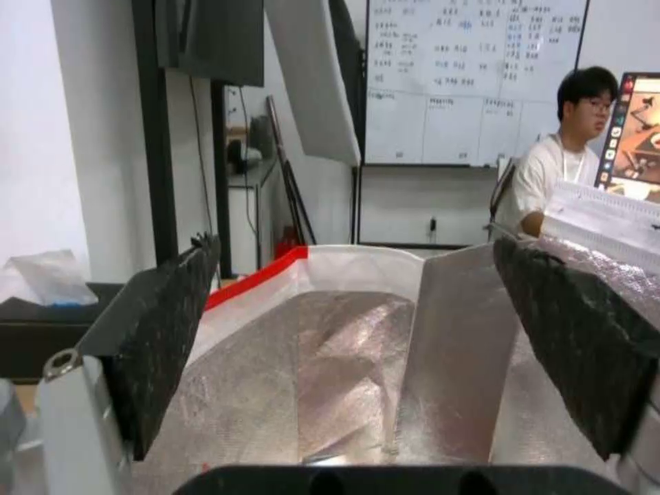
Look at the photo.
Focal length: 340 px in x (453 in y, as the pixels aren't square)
What's the z-distance of pixel x=577, y=61 from the camera? In cm, please. Roughly is fine. Return JSON. Answer: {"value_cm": 255}
Find the distance between pixel x=326, y=207 and the camera. In cm, please. Roughly is fine. Return JSON. Answer: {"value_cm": 288}
distance camera pixel x=119, y=371
In cm, please. Roughly is fine. Return JSON. Answer: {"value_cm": 7}
Give me the direct distance from pixel x=326, y=207 to pixel x=320, y=302. In cm, please. Roughly is fine. Return JSON. Answer: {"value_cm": 262}
I'm wondering how far pixel x=119, y=371 is from pixel x=577, y=137. In cm, please. Roughly is fine. Return JSON. Answer: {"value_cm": 219}
How far from the camera would you say pixel x=74, y=444 is? In cm, please. Roughly is fine. Return JSON. Answer: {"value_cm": 6}
